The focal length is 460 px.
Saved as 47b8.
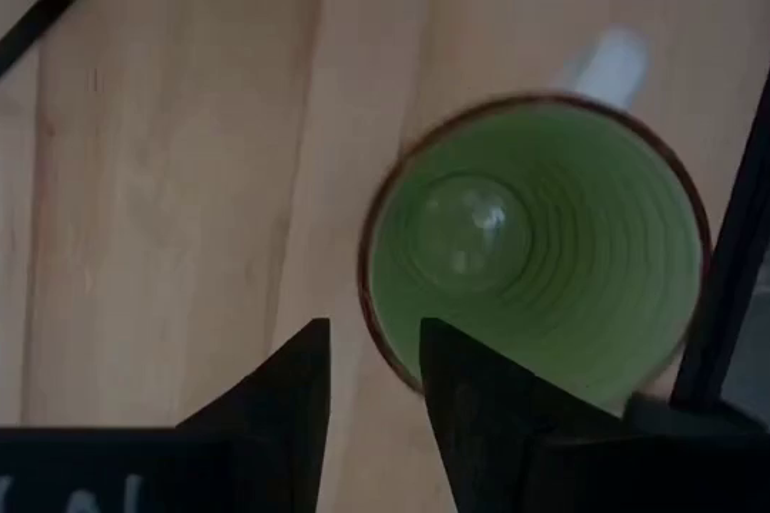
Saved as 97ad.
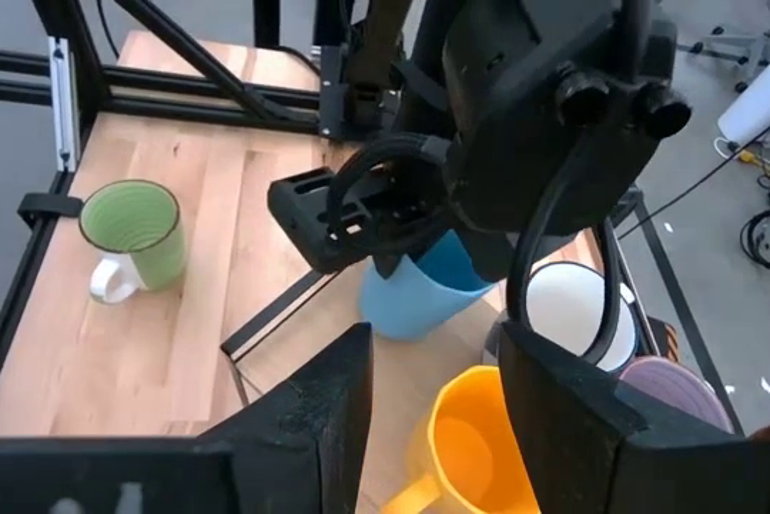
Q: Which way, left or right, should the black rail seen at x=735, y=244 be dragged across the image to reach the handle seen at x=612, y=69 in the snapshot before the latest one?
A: left
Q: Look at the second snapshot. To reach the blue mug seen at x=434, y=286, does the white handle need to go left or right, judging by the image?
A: right
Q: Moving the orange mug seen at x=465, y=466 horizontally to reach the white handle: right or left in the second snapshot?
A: left
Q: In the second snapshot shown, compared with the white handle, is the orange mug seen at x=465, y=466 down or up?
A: down
